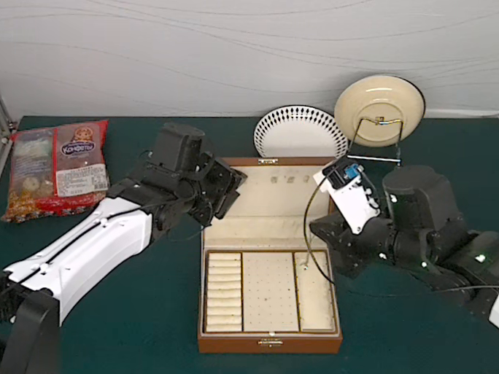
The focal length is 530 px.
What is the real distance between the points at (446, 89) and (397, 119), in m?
0.230
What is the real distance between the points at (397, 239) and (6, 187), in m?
0.807
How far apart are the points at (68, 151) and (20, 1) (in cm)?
30.4
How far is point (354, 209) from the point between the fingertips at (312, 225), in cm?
11.0
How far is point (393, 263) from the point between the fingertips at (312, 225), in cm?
14.6
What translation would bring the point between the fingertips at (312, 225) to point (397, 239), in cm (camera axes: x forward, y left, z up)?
-13.9, -8.1, -0.1
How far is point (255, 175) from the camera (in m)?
0.894
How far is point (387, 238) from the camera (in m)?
0.639
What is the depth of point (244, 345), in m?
0.847
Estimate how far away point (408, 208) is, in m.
0.581
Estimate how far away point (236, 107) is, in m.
1.220
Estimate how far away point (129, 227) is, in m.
0.602
